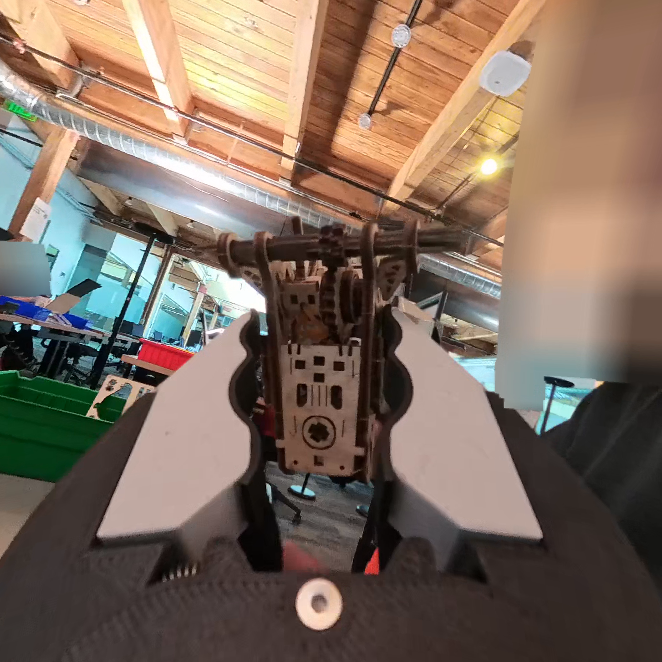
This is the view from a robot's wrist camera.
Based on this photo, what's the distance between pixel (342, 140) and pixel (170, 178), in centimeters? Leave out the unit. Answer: 210.3
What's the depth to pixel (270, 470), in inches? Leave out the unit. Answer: 133.4
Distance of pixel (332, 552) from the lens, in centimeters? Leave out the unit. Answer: 215.4
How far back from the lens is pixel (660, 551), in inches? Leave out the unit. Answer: 9.4
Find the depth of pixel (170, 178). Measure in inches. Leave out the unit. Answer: 175.3
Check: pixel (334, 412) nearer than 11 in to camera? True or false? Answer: true
